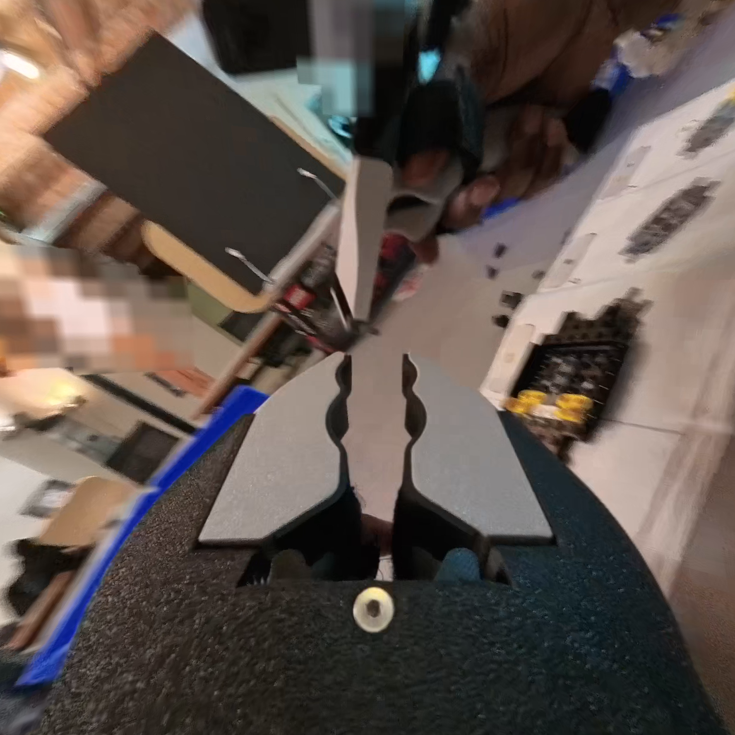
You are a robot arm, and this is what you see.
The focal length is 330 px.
<question>Tell me the distance from the camera to the white instruction sheet at (687, 368).</question>
<answer>14.3 centimeters</answer>
<question>Which one is more in the foreground, the spot at (236, 262) or the spot at (380, 510)?</question>
<answer>the spot at (380, 510)</answer>
<question>How much distance lies between the spot at (236, 262) and the white instruction sheet at (687, 368), point to point?</question>
<answer>62.1 centimeters</answer>
<question>Where along the depth axis is the spot at (8, 173), counting from the camera?</question>
<answer>316.6 centimeters</answer>
<question>For this image, determine the depth of the spot at (501, 265).</question>
<answer>33.8 centimeters</answer>
